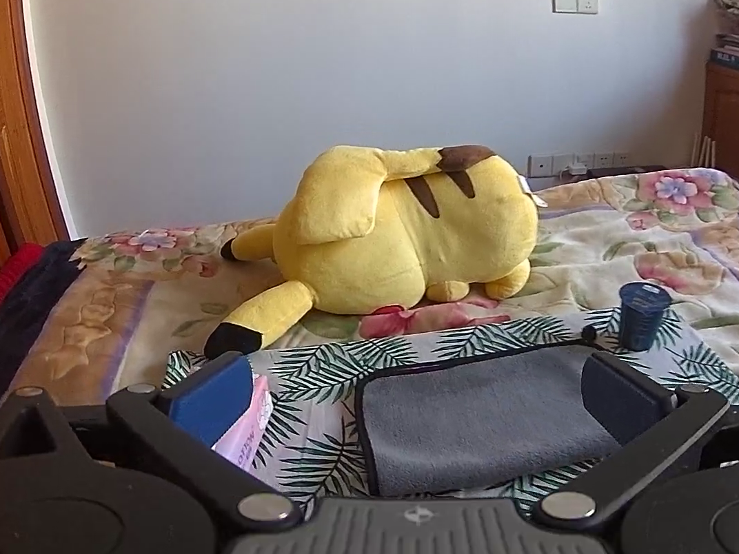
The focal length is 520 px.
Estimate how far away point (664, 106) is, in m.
1.655
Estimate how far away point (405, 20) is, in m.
1.447
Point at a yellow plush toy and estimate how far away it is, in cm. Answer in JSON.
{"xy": [408, 229], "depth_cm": 67.2}
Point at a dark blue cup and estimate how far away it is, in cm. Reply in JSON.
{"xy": [639, 315], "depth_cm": 53.3}
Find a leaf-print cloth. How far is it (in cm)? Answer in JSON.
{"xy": [333, 367], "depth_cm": 55.5}
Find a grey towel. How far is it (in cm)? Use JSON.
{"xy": [477, 414], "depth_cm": 47.0}
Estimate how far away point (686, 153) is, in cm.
173.8
